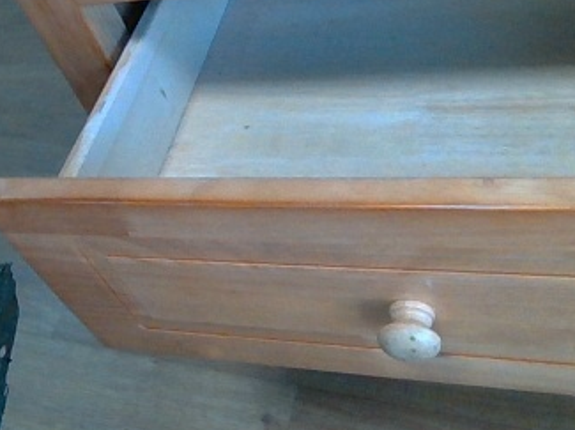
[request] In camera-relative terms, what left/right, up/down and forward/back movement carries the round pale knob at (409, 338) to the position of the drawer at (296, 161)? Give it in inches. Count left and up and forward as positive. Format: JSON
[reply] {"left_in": 1.2, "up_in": 2.4, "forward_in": 5.5}
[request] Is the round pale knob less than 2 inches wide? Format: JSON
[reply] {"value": true}
